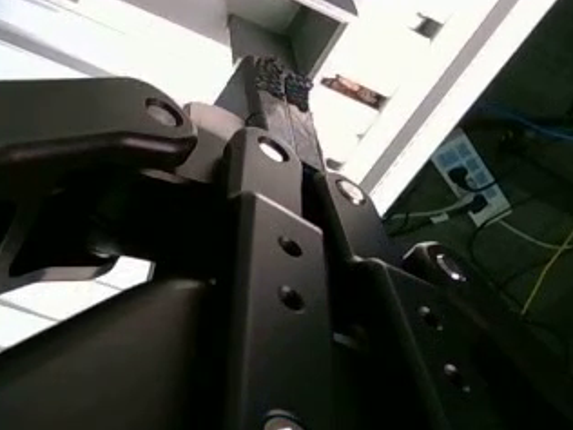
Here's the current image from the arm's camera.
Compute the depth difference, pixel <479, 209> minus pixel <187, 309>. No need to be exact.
1392 mm
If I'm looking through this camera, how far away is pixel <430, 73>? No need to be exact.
334 mm
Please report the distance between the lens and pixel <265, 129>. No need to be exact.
145 mm
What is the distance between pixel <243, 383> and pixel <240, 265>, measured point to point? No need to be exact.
22 mm
